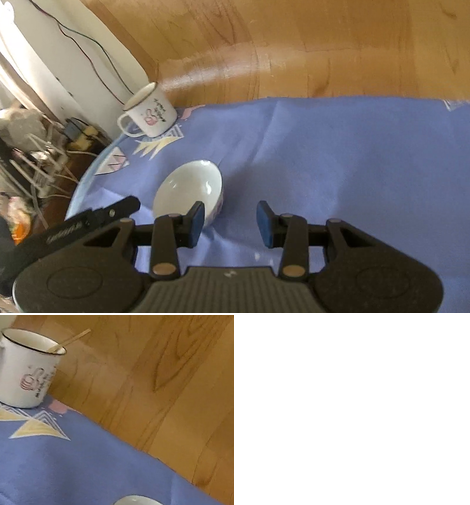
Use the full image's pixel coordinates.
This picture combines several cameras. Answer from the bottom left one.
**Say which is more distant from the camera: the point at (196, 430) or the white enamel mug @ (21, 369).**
The point at (196, 430).

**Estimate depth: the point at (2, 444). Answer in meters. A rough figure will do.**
0.24 m.

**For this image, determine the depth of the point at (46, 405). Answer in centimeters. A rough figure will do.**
37 cm.

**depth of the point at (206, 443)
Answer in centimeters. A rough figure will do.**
43 cm.

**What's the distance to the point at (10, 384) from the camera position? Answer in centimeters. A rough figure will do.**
30 cm.

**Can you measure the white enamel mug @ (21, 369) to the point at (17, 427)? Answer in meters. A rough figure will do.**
0.07 m.

